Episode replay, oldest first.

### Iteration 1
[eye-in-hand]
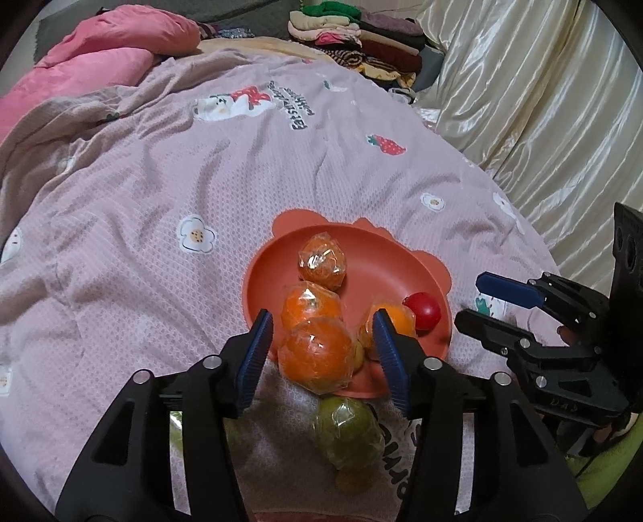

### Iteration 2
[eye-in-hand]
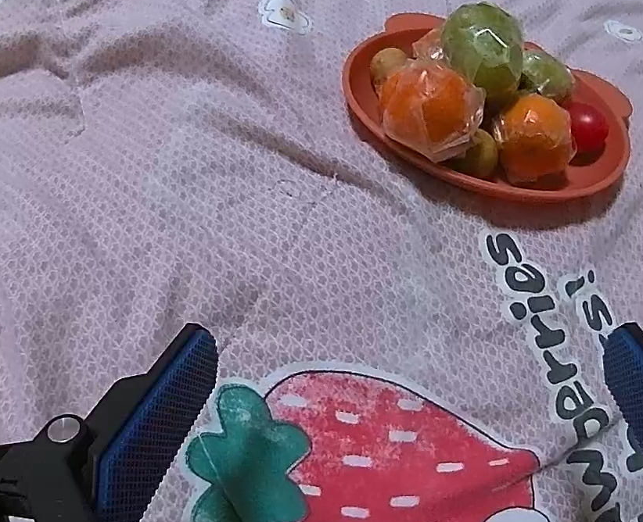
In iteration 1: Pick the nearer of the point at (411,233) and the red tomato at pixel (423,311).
the red tomato at pixel (423,311)

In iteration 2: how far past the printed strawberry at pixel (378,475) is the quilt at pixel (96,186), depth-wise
4 centimetres

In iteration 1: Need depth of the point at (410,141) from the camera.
40 centimetres

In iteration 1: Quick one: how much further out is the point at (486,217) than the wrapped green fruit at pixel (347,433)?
19 centimetres

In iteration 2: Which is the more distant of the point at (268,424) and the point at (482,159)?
the point at (482,159)

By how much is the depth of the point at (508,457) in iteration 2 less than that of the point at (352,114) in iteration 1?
25 centimetres

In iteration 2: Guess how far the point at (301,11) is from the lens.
27 centimetres

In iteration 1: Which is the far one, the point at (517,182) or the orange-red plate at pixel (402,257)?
the point at (517,182)

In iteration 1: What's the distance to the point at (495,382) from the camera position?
6 centimetres

